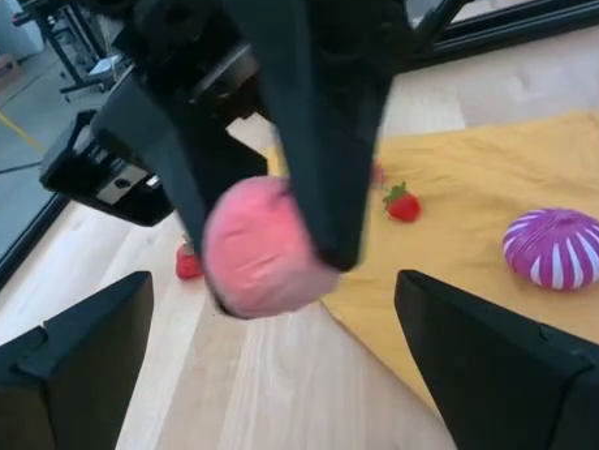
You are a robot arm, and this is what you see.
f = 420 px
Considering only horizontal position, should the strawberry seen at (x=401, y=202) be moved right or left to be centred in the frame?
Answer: left
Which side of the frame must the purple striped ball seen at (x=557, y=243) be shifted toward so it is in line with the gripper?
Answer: left
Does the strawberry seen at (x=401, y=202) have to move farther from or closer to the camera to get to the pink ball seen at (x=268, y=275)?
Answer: closer
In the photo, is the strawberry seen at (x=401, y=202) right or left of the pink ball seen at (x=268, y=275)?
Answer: right
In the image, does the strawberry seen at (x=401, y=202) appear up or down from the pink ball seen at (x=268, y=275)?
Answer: up
